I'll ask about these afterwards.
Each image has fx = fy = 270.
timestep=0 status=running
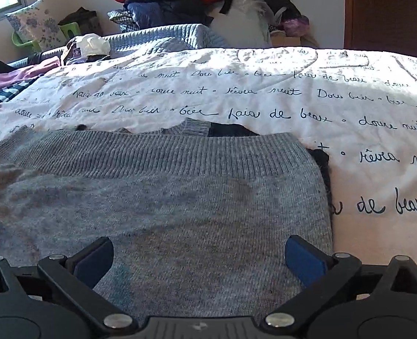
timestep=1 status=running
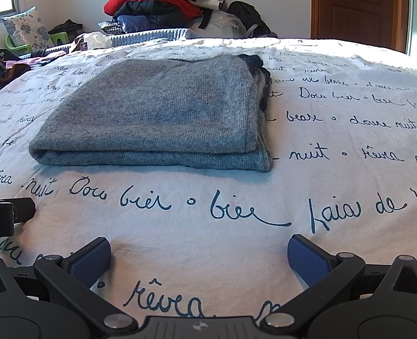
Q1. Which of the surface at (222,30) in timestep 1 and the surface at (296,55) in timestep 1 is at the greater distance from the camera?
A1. The surface at (222,30) in timestep 1.

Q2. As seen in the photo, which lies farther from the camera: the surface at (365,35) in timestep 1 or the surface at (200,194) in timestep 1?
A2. The surface at (365,35) in timestep 1.

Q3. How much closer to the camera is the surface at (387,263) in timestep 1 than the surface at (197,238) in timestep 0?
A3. 5.4 cm.

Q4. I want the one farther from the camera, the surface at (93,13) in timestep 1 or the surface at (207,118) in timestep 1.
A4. The surface at (93,13) in timestep 1.

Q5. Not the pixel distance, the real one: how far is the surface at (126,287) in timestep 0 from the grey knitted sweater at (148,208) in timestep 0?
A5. Approximately 6.9 cm.

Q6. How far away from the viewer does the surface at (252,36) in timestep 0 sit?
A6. Approximately 167.8 cm.

